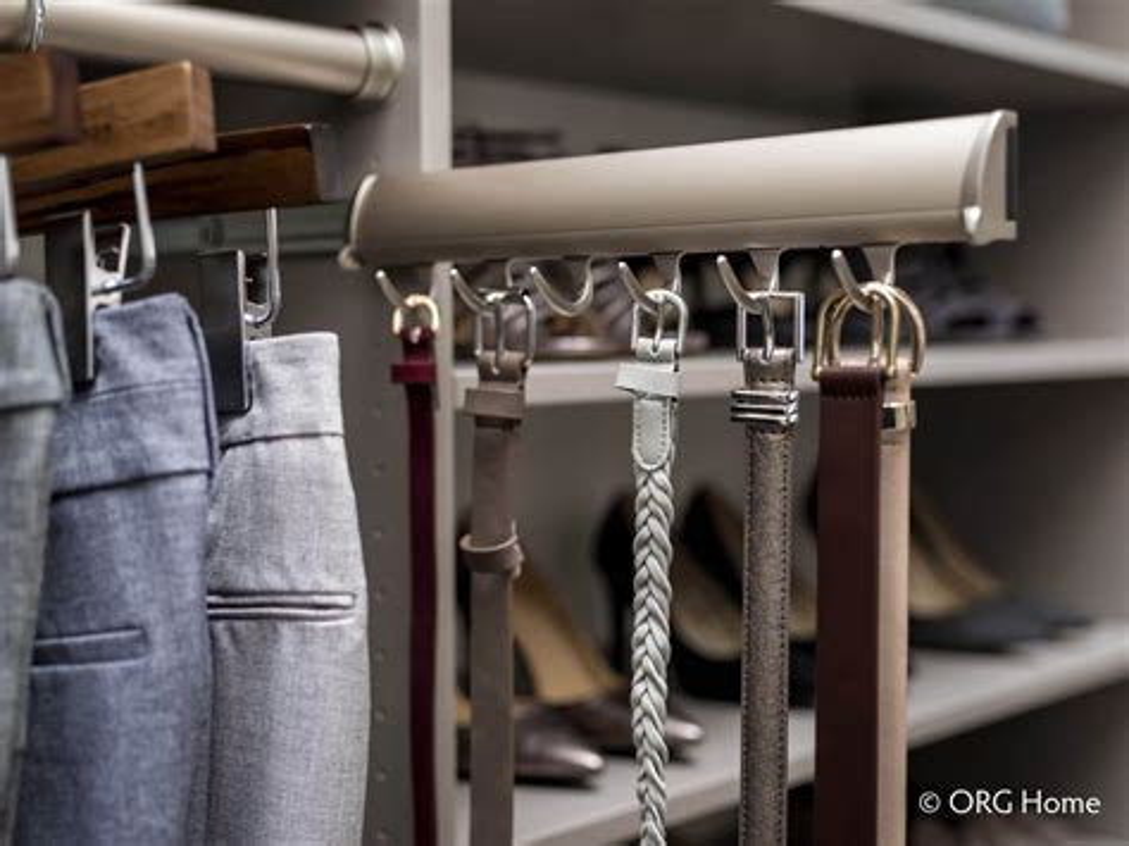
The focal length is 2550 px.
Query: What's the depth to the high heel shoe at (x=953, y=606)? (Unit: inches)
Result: 84.2 in
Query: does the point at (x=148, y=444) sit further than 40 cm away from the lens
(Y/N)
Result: Y
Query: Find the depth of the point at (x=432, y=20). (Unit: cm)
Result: 129.9 cm
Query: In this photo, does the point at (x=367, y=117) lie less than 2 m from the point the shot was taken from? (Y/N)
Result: Y
